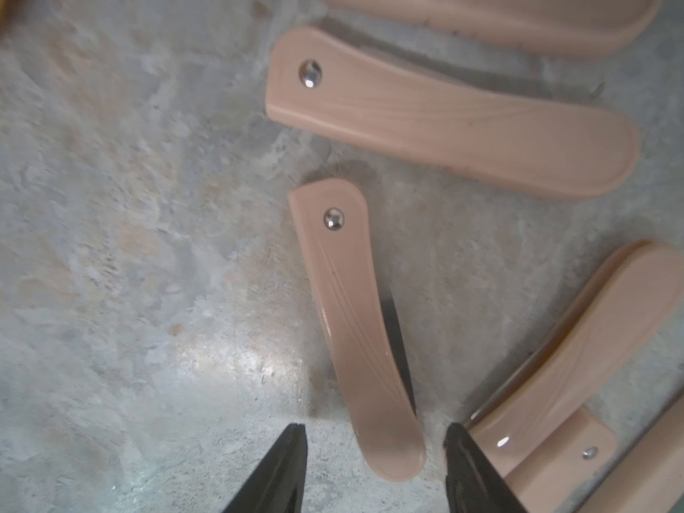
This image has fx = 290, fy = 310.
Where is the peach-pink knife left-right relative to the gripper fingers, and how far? 0.7 centimetres left
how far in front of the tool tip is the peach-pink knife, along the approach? 1.1 centimetres
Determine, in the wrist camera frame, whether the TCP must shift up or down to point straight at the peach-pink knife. up
